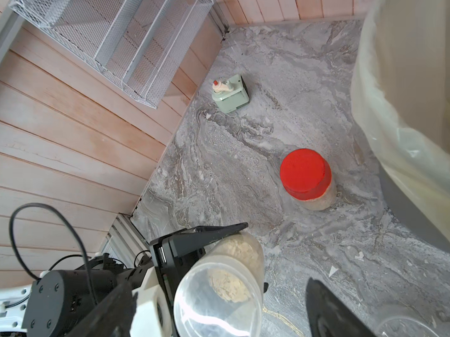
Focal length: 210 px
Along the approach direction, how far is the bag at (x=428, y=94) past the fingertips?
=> 17.1cm
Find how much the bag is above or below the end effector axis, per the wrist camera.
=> Up: 5.8cm
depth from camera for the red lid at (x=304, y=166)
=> 30.6cm
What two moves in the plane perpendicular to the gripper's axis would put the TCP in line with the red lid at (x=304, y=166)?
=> Right: 11.7cm and down: 4.1cm
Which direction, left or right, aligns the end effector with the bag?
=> Right
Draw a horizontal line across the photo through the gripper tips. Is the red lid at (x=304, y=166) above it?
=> Yes
